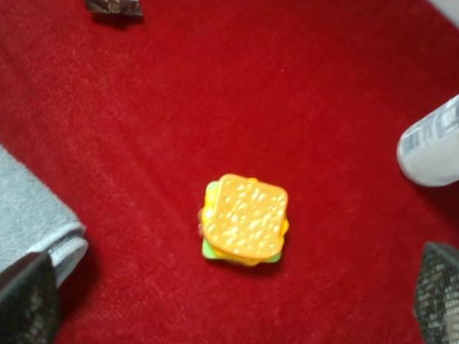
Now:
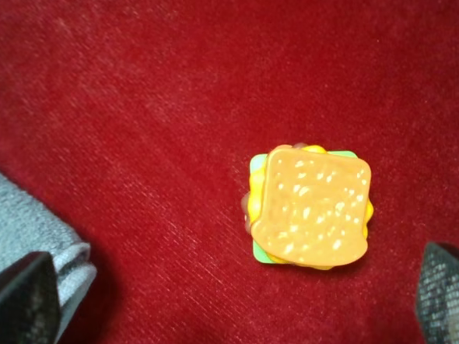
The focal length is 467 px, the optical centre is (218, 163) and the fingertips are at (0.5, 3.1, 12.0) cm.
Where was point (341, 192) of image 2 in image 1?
[267, 208]
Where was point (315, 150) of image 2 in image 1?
[252, 180]
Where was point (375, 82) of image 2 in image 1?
[296, 147]
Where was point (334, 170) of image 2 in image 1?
[264, 193]
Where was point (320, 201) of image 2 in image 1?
[252, 212]
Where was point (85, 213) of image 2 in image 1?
[80, 212]
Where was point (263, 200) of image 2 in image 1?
[214, 208]
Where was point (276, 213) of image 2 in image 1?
[222, 218]
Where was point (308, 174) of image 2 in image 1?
[246, 194]
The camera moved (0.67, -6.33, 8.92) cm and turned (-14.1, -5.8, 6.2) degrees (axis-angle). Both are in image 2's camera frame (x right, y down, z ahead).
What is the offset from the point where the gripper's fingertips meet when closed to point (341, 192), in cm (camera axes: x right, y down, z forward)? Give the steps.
Match in image 1: (267, 208)
Lens distortion: small
Corrected for the turn = (267, 208) rotated by (14.1, 5.8, -6.2) degrees = (315, 84)
Parallax in y = 84 − 192 = -108 px
Pixels from centre = 84 − 163 = -79 px
Depth = (focal length × move down − pixels from centre × move ahead) ÷ parallax = (467 × (-6.33) − (-79) × 8.92) ÷ (-108) = (-2956.11 − (-704.68)) ÷ (-108) = -2251.43 ÷ (-108) = 20.8 cm
Right of the camera = (x − centre x) × depth ÷ focal length = (341 − 218) × 20.8 ÷ 467 = 5.5 cm
Down from the camera = (y − centre y) × depth ÷ focal length = (192 − 163) × 20.8 ÷ 467 = 1.3 cm
Offset = (right, down, depth) − fingertips = (5.5, 1.3, 20.8) − (0.5, 3.1, 12.0) = (5.0, -1.8, 8.8) cm
Between the fingers? no
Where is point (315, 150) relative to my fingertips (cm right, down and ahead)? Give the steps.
Match in image 1: (252, 180)
Lens distortion: small
Corrected for the turn = (252, 180) rotated by (14.1, 5.8, -6.2) degrees = (297, 57)
Parallax in y = 57 − 150 = -93 px
Pixels from centre = 57 − 163 = -106 px
Depth = (focal length × move down − pixels from centre × move ahead) ÷ parallax = (467 × (-6.33) − (-106) × 8.92) ÷ (-93) = (-2956.11 − (-945.52)) ÷ (-93) = -2010.59 ÷ (-93) = 21.6 cm
Right of the camera = (x − centre x) × depth ÷ focal length = (315 − 218) × 21.6 ÷ 467 = 4.5 cm
Down from the camera = (y − centre y) × depth ÷ focal length = (150 − 163) × 21.6 ÷ 467 = -0.6 cm
Offset = (right, down, depth) − fingertips = (4.5, -0.6, 21.6) − (0.5, 3.1, 12.0) = (4.0, -3.7, 9.6) cm
Between the fingers? no
